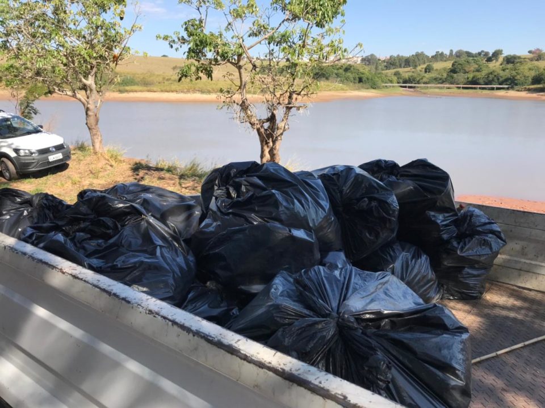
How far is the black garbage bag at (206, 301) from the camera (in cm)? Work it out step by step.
Endpoints: (188, 293), (236, 314)
Real size ≈ 24.2 cm
Size in the image = √((236 - 188)² + (314 - 293)²) = 52 px
Focal length ≈ 450 px
Distance from the camera = focal length × real size / size in the image = 450 × 24.2 / 52 = 209.4 cm
